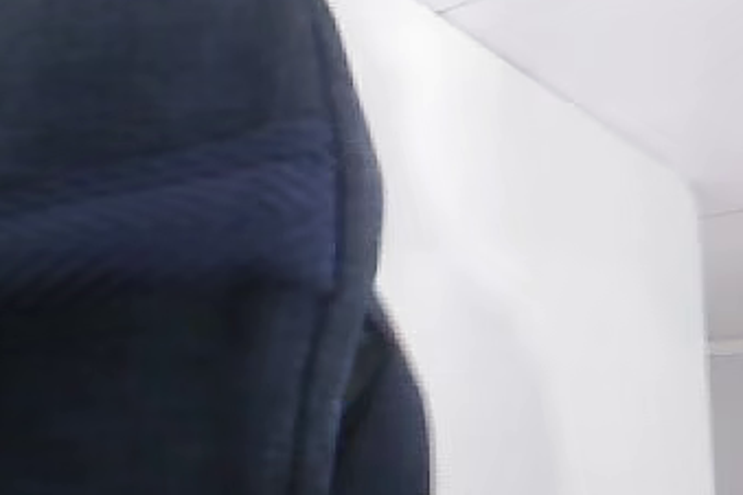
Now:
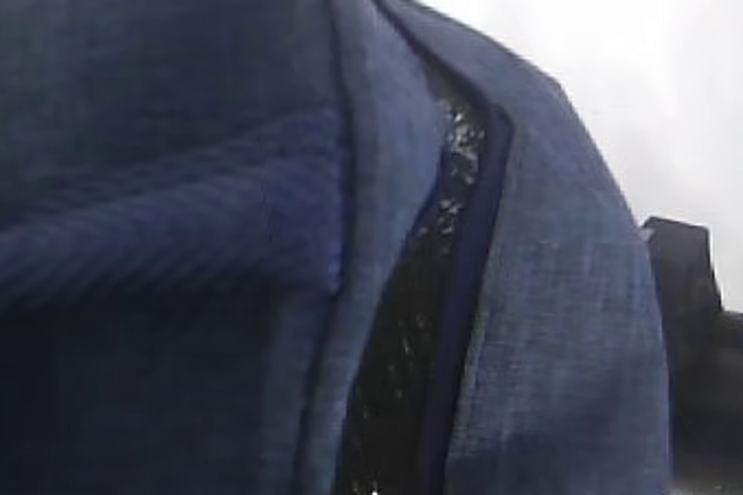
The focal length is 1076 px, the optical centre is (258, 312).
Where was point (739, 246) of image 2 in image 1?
[515, 326]
